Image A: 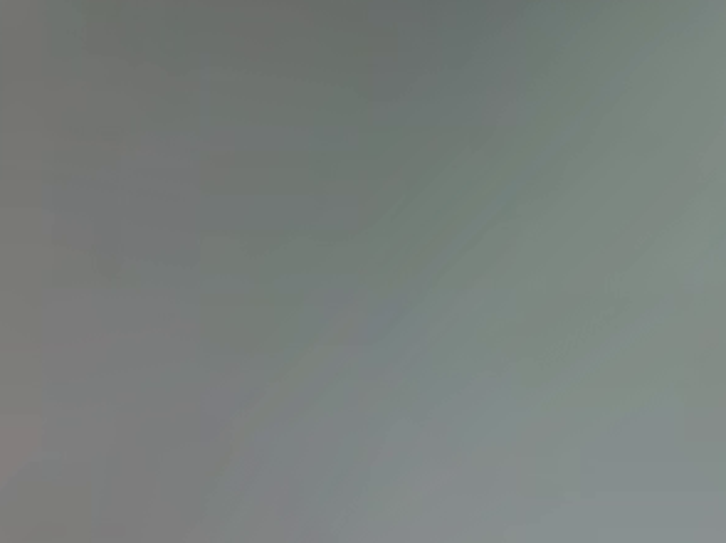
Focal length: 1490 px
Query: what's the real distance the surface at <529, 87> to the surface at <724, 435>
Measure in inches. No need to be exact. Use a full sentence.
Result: The direct distance between the surface at <529, 87> and the surface at <724, 435> works out to 11 inches.
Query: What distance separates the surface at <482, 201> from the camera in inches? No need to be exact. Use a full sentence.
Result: The camera sees the surface at <482, 201> at a depth of 24 inches.
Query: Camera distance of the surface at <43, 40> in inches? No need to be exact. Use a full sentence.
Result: The distance from the camera to the surface at <43, 40> is 30 inches.
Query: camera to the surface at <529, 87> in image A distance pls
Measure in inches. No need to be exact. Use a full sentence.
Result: The picture puts the surface at <529, 87> in image A at a depth of 27 inches.
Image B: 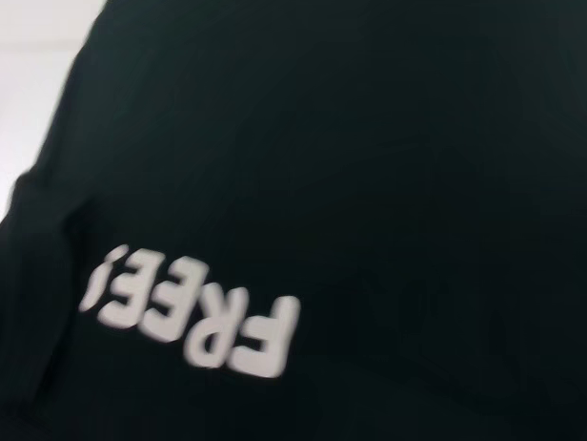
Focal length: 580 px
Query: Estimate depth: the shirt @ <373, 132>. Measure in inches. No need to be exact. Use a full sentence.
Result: The estimated depth of the shirt @ <373, 132> from the camera is 14 inches.
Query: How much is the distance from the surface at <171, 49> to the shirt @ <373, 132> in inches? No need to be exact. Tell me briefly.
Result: Straight-line distance, the surface at <171, 49> to the shirt @ <373, 132>: 9 inches.
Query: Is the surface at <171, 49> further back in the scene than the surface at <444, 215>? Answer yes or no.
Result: yes
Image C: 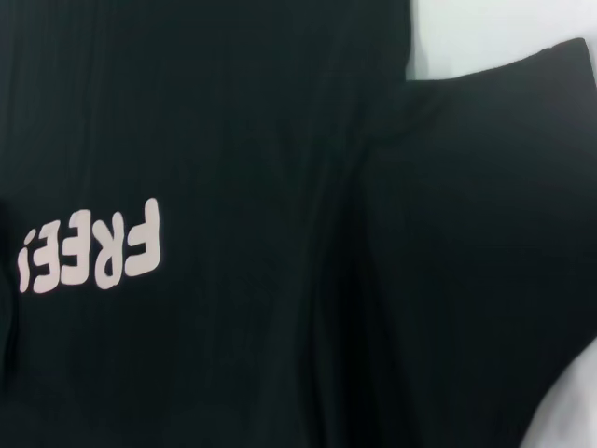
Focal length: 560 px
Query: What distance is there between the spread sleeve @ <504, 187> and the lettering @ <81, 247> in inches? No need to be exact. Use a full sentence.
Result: From the spread sleeve @ <504, 187> to the lettering @ <81, 247> it is 12 inches.
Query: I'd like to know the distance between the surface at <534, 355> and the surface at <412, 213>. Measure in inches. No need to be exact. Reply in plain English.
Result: Straight-line distance, the surface at <534, 355> to the surface at <412, 213>: 3 inches.
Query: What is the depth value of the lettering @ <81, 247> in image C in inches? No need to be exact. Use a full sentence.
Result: The distance between the lens and the lettering @ <81, 247> in image C is 16 inches.
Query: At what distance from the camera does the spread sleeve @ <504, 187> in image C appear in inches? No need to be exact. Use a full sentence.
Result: The spread sleeve @ <504, 187> in image C appears at a camera distance of 9 inches.
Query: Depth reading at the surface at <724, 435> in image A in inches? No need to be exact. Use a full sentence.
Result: The surface at <724, 435> in image A is at a depth of 18 inches.
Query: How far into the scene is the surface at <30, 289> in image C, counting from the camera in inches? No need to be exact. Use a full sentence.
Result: Measured from the camera, the surface at <30, 289> in image C is 18 inches away.
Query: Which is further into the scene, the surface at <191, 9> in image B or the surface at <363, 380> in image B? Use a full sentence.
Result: Of the surface at <191, 9> in image B and the surface at <363, 380> in image B, the camera is farther from the surface at <191, 9> in image B.
